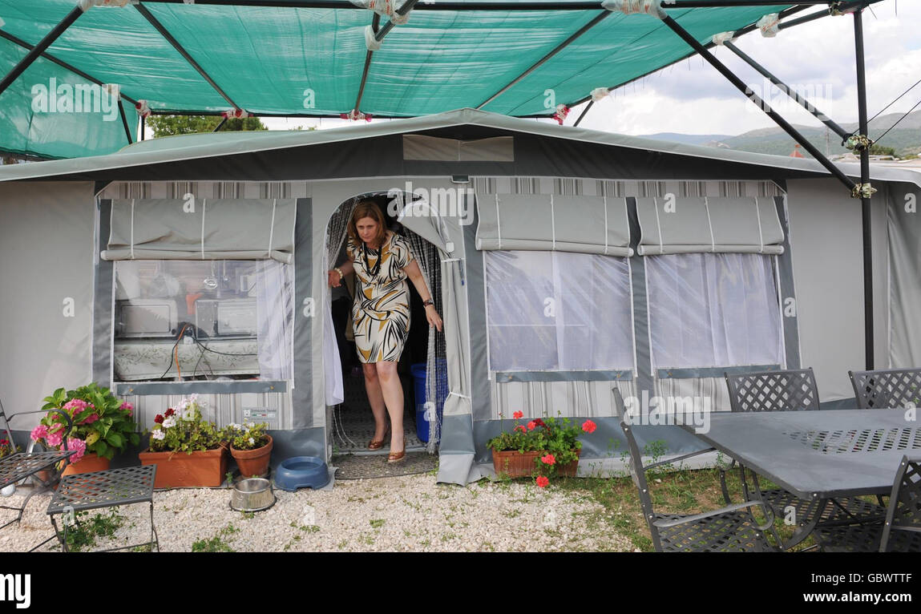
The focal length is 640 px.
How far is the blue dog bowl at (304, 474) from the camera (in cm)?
381.8
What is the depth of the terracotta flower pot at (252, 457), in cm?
386.9
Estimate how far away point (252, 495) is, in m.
3.584
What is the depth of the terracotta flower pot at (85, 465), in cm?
384.4
